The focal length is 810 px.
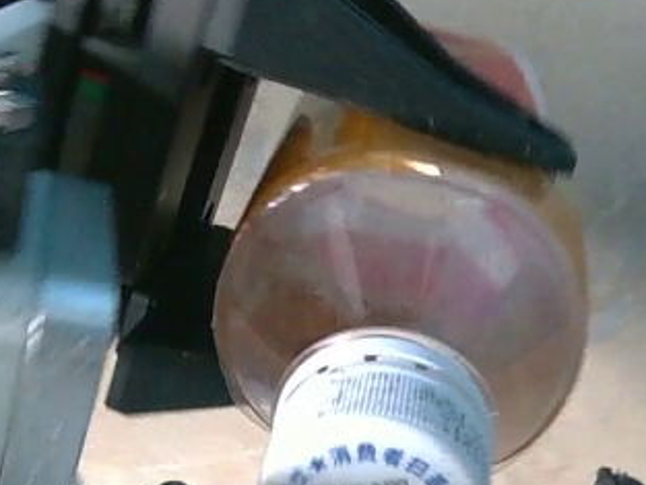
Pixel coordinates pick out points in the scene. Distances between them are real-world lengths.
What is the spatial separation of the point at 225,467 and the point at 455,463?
1.103 ft

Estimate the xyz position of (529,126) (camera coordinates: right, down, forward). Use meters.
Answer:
(0.041, -0.023, 0.158)

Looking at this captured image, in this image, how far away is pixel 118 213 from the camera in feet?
0.508

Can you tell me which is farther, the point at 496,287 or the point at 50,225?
the point at 496,287

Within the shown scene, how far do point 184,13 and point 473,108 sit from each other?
0.179ft

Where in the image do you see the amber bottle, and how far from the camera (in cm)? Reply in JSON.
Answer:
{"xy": [405, 271], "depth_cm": 13.1}

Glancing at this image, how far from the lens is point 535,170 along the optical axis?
0.514 feet

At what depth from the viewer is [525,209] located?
0.131 meters

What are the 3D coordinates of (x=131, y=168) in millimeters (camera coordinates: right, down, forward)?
(-35, -14, 150)

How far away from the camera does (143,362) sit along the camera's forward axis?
173 mm

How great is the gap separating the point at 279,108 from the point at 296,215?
0.372 meters

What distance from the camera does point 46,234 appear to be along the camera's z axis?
0.108 metres

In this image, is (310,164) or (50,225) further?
(310,164)

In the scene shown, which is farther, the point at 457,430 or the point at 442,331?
the point at 442,331

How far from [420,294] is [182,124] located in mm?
53

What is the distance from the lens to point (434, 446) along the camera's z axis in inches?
3.70

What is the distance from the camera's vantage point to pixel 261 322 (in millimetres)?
141

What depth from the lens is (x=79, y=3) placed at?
0.141m
